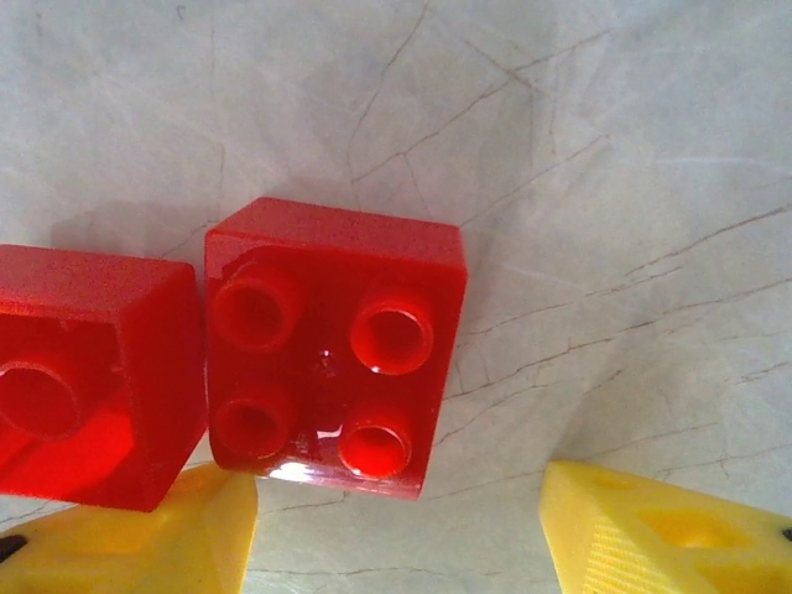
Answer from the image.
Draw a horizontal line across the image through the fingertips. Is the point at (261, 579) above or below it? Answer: below
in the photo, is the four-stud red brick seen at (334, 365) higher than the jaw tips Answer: yep
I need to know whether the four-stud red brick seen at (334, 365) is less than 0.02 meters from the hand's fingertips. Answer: nope
